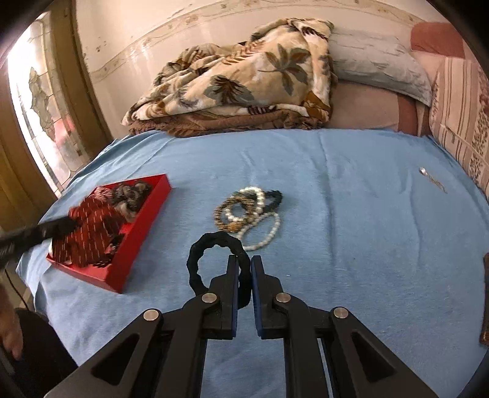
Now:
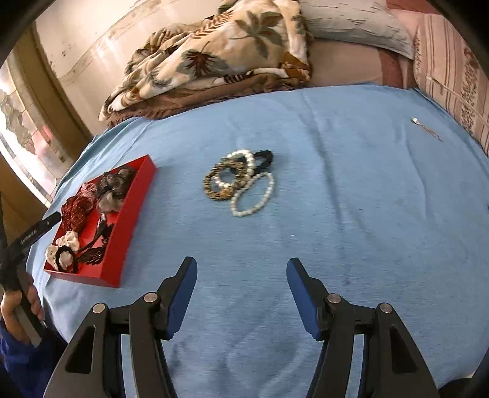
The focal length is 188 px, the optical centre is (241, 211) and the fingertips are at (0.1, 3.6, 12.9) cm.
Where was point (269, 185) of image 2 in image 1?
[275, 225]
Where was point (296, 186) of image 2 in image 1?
[299, 230]
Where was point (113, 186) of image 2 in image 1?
[128, 198]
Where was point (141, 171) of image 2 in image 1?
[157, 189]
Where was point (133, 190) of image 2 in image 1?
[147, 206]
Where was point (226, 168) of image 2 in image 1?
[237, 202]
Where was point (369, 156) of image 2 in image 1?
[372, 206]
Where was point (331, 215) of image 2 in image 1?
[326, 261]
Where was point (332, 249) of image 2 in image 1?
[322, 292]
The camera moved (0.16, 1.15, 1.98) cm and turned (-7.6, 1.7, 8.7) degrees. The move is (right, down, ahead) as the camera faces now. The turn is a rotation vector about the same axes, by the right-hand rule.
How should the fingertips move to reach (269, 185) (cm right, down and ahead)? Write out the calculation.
In image 1: (275, 225)
Lens distortion: too large to triangulate
Depth by eye ≈ 22.5 cm
Right of the camera = (x − centre x) × depth / focal length = (269 − 241) × 22.5 / 188 = 3.4 cm
Down from the camera = (y − centre y) × depth / focal length = (185 − 211) × 22.5 / 188 = -3.1 cm
From the fingertips = (right, down, depth) − fingertips = (3.4, -3.1, 22.5) − (0.1, 3.6, 12.9) = (3.3, -6.7, 9.6) cm
Would the fingertips close on that exact spot? no
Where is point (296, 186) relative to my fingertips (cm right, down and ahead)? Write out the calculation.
In image 1: (299, 230)
Lens distortion: small
With the camera's turn undone = (299, 230) rotated by (7.6, -1.7, -8.7) degrees = (293, 197)
Shift in y = 197 − 186 = 11 px
Pixels from centre = 197 − 211 = -14 px
Depth = (focal length × move down − pixels from centre × move ahead) / shift = (188 × 1.15 − (-14) × 1.98) / 11 = (216.2 − (-27.72)) / 11 = 243.92 / 11 = 22.2 cm
Right of the camera ≈ 6.8 cm
Down from the camera ≈ -3.0 cm
From the fingertips = (right, down, depth) − fingertips = (6.8, -3.0, 22.2) − (0.1, 3.6, 12.9) = (6.7, -6.6, 9.3) cm
Would the fingertips close on that exact spot? no
